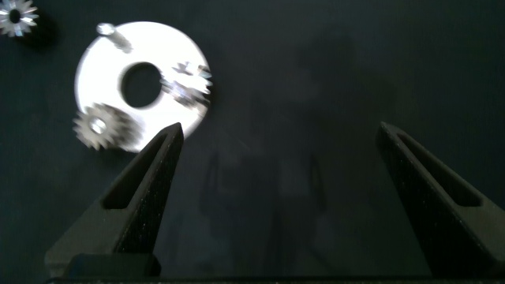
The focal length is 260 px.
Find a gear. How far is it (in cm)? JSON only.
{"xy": [104, 127], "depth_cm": 23.9}
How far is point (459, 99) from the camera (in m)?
0.273
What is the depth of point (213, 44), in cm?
27.6
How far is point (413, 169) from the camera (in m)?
0.093
